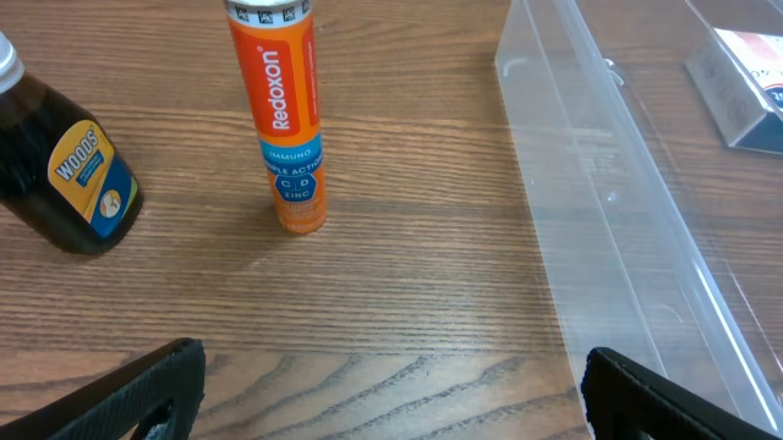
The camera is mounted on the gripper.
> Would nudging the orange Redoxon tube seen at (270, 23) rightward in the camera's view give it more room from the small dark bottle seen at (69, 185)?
Yes
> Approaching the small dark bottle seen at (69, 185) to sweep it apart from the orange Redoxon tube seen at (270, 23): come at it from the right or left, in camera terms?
Right
